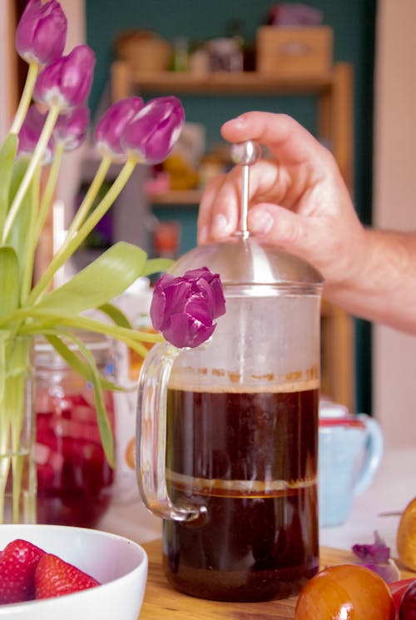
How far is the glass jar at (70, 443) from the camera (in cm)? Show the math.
Opposite edges: (80, 334), (79, 527)
True span ≈ 14.6 cm
Apparent span = √((80 - 79)² + (527 - 334)²) = 193 px
Focal length ≈ 1290 px
Distance = focal length × true span / apparent span = 1290 × 14.6 / 193 = 97.6 cm
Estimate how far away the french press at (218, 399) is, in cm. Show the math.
Opposite edges: (235, 147), (226, 600)
True span ≈ 29.2 cm
Apparent span = √((235 - 226)² + (600 - 147)²) = 453 px
Distance = focal length × true span / apparent span = 1290 × 29.2 / 453 = 83.2 cm
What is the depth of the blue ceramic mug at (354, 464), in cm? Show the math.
Opposite edges: (331, 402), (331, 528)
True span ≈ 10.2 cm
Apparent span = 528 - 402 = 126 px
Distance = focal length × true span / apparent span = 1290 × 10.2 / 126 = 104.4 cm
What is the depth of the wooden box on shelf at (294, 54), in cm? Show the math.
Opposite edges: (256, 51), (332, 51)
True span ≈ 22.6 cm
Apparent span = 332 - 256 = 76 px
Distance = focal length × true span / apparent span = 1290 × 22.6 / 76 = 383.6 cm
